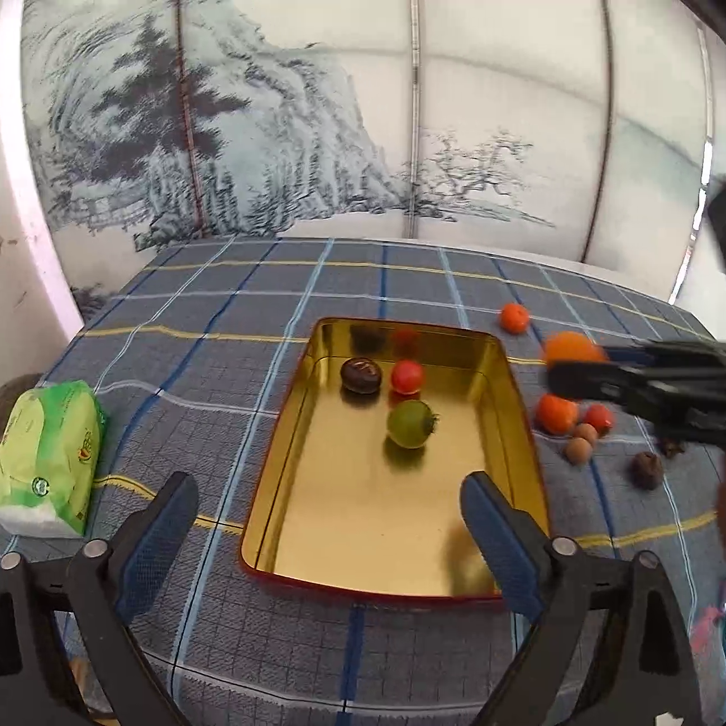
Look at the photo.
In a horizontally mirrored copy of this shot, the green tissue pack sits on which side of the green fruit at column 410, row 423, left or right? Format: JSON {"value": "right"}
Drag the green tissue pack horizontally toward the nearest side edge of the frame. Which of its sides is at the back, left or right? Format: JSON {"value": "right"}
Considering only the green tissue pack and the dark brown fruit at column 361, row 376, is the dark brown fruit at column 361, row 376 in the background or the foreground? Format: JSON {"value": "the background"}
In a depth map coloured red for near and blue for far, would the green tissue pack be bluer than the dark brown fruit at column 361, row 376? Format: JSON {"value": "no"}
